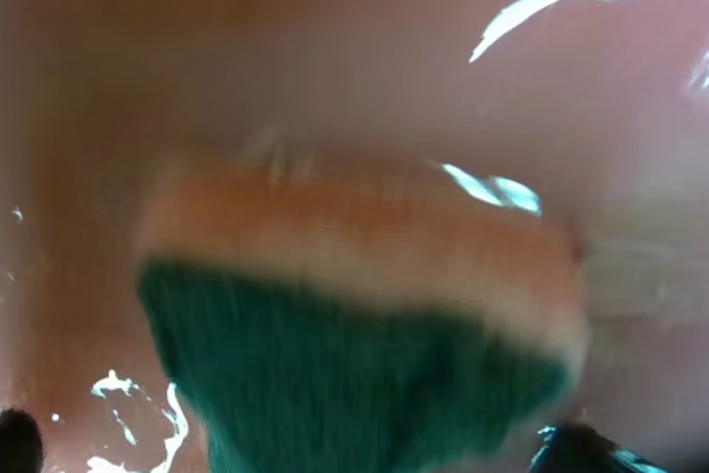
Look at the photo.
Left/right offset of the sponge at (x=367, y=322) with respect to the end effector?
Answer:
1.2 cm right
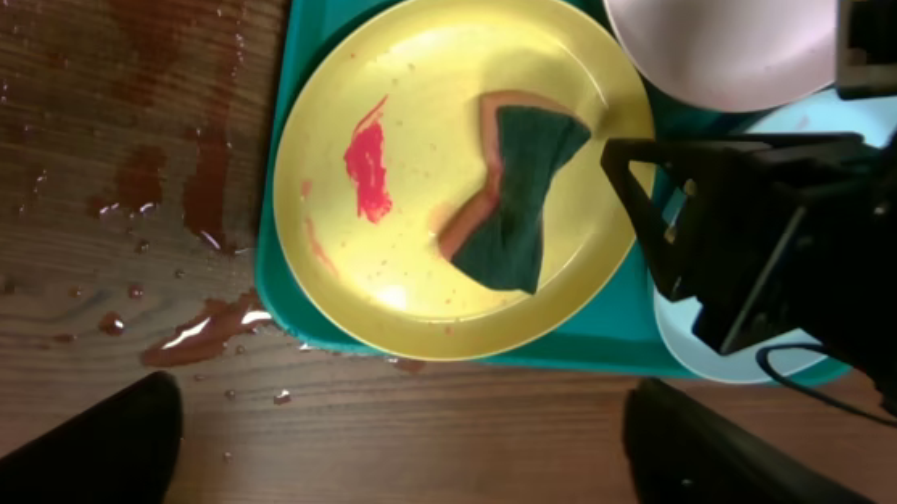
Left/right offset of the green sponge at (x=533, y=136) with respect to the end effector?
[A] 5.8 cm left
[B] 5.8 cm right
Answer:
B
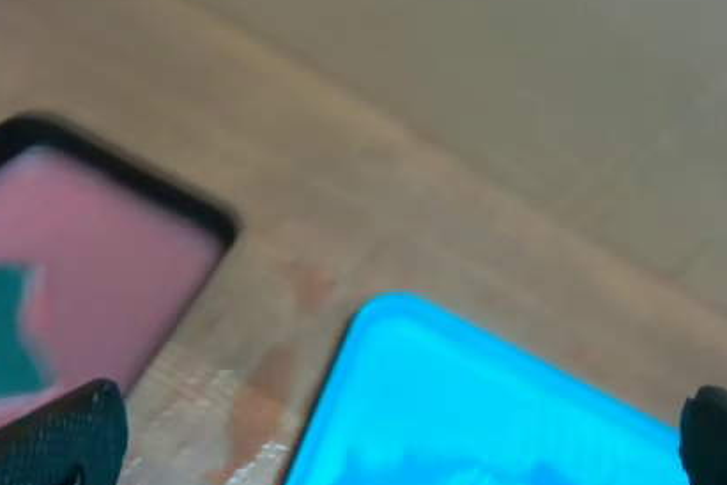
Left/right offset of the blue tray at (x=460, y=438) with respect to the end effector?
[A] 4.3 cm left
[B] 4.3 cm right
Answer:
B
